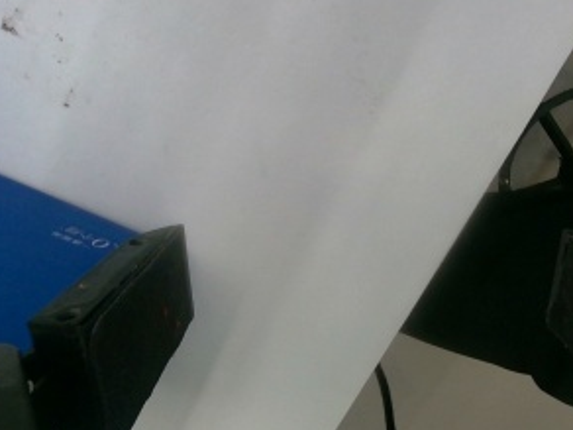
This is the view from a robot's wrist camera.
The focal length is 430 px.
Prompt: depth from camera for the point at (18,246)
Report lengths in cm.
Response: roughly 18.8 cm

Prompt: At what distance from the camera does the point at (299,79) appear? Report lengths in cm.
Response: roughly 21.8 cm

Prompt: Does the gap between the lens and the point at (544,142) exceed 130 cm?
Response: no

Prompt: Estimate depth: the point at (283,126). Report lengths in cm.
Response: roughly 22.5 cm

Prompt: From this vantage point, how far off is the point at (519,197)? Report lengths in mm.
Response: roughly 353 mm

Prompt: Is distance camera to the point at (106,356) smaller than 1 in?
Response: no

